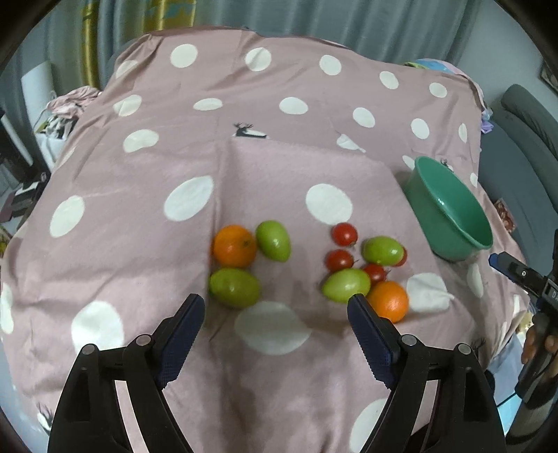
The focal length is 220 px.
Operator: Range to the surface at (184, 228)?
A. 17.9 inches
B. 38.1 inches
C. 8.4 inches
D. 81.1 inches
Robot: C. 8.4 inches
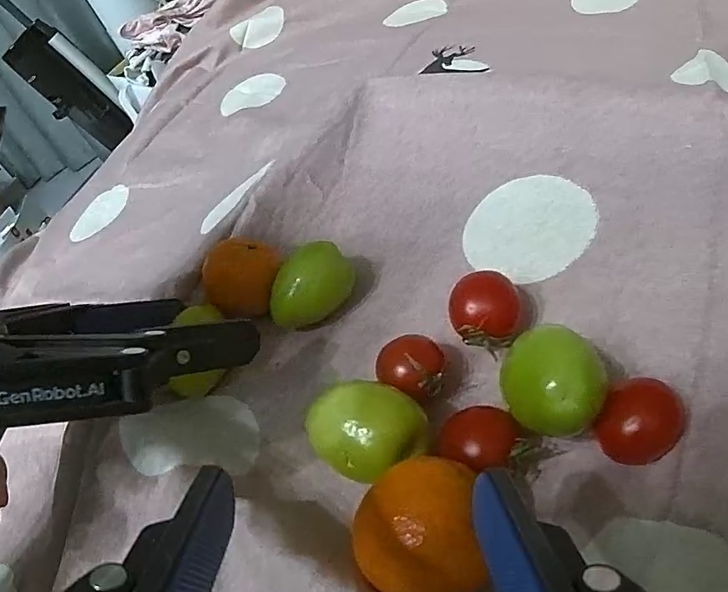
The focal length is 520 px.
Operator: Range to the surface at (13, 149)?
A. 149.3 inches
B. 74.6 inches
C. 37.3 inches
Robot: B. 74.6 inches
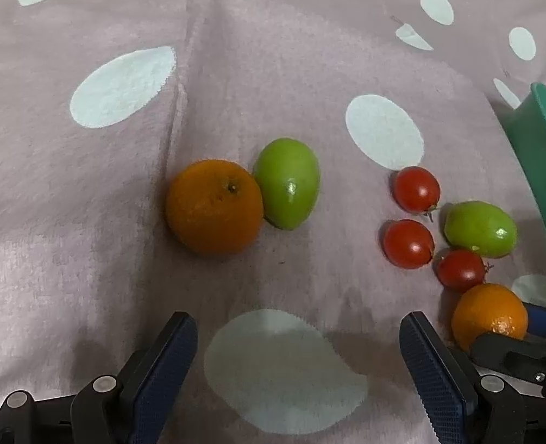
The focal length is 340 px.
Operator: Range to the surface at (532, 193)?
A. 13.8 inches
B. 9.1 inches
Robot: B. 9.1 inches
